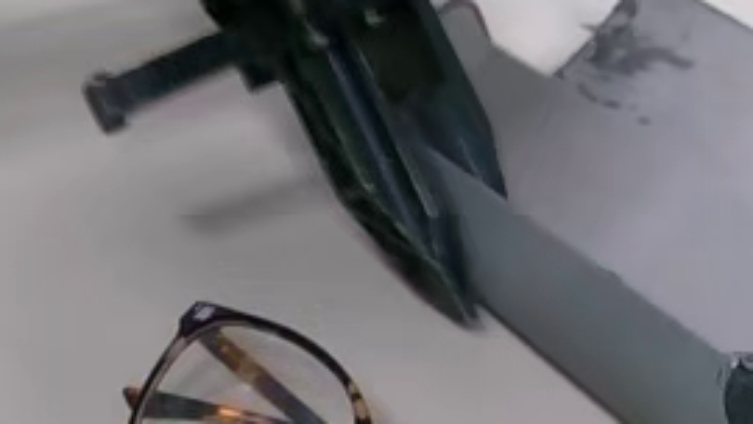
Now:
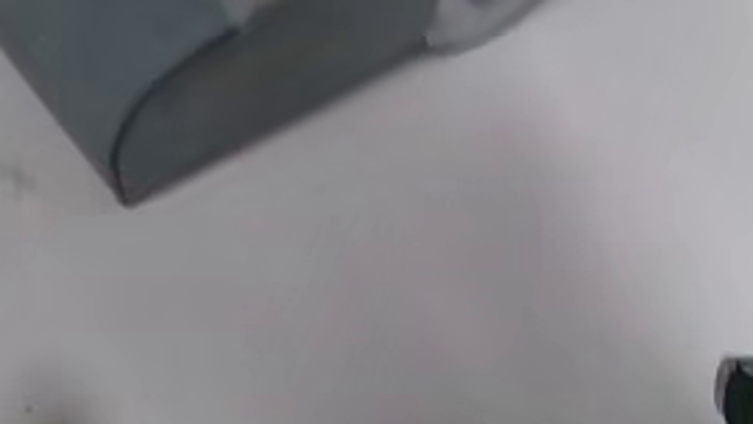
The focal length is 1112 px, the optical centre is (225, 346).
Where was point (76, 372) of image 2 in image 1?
out of view
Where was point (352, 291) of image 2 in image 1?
out of view
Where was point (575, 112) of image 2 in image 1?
out of view
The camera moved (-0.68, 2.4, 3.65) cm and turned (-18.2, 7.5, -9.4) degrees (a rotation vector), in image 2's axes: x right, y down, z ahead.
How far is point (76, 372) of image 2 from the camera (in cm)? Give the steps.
In image 1: out of view, so can't triangulate
Depth: about 13.9 cm
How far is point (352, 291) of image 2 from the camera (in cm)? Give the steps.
In image 1: out of view, so can't triangulate
Depth: about 15.3 cm
